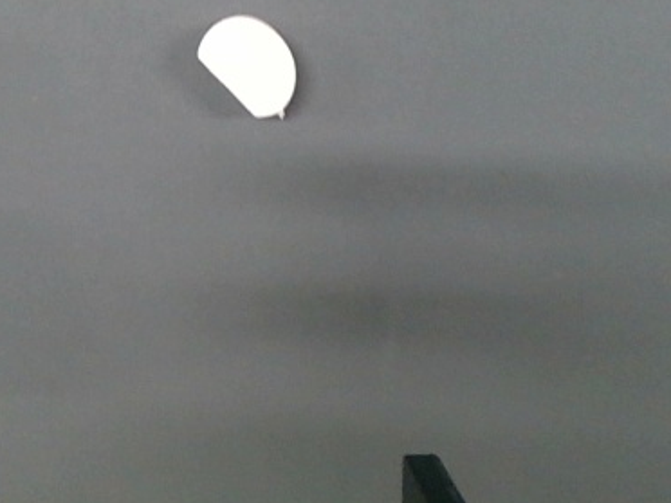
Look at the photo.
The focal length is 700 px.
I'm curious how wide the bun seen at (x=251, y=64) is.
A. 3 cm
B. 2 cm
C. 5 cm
C
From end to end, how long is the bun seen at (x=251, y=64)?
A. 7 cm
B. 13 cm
A
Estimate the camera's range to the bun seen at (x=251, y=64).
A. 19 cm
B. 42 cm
B
